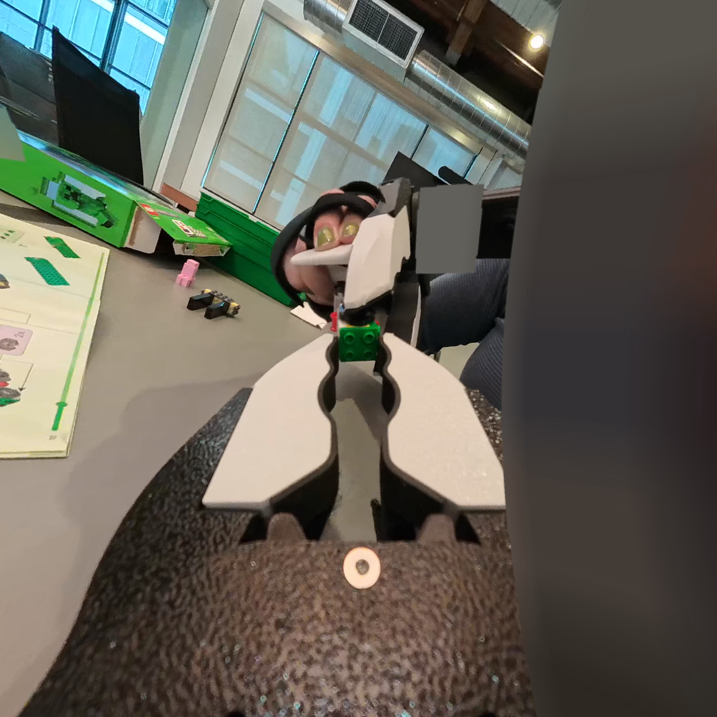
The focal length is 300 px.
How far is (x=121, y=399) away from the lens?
0.20 m

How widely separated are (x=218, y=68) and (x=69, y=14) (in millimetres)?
1667

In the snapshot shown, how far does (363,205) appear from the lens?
0.16 meters

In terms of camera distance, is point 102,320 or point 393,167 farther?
point 393,167

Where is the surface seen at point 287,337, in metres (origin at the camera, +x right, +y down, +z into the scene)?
(-0.116, -0.034, 0.491)

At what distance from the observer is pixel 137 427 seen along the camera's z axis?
0.610ft

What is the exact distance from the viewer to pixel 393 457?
0.240 ft

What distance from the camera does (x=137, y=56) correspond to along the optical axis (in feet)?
11.49

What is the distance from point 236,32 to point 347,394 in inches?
198.04

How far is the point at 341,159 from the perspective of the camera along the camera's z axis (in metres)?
3.91

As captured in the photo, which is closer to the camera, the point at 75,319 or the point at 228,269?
the point at 75,319

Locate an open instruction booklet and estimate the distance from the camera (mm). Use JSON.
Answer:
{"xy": [46, 329], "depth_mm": 210}

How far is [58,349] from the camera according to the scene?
20.5 cm

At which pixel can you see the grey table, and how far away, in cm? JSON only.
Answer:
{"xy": [155, 388], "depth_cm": 22.6}

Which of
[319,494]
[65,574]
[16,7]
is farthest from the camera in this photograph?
[16,7]

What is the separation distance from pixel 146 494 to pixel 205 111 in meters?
5.04

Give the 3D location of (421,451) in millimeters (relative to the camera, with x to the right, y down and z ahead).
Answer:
(16, 23, 75)

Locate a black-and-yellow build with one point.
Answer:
[213,302]

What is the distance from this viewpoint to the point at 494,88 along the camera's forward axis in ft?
10.63

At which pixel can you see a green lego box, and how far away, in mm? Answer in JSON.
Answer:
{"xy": [89, 194], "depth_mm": 431}

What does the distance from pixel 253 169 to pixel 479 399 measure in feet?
15.72
